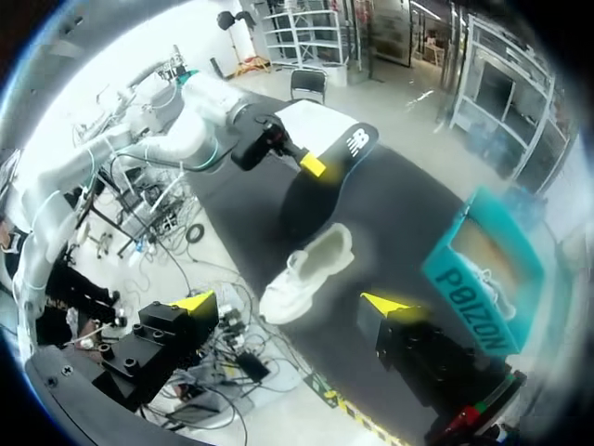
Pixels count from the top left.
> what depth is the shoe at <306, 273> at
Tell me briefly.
It's roughly 15 inches from the lens.
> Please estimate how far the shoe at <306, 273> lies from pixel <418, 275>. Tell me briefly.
Somewhere around 12 inches.
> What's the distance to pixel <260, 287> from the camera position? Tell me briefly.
Somewhere near 20 inches.
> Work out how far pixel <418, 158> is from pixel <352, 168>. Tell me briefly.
It comes to 75 inches.
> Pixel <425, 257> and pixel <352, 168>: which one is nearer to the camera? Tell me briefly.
Pixel <352, 168> sits closer.
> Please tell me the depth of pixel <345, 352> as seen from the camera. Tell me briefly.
Depth: 15 inches.
